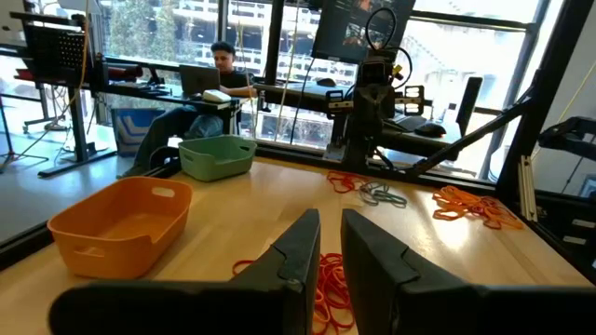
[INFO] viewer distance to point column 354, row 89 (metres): 0.58
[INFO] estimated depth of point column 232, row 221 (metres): 0.46
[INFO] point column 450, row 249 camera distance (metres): 0.46
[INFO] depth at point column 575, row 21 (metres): 0.58
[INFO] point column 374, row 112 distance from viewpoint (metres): 0.54
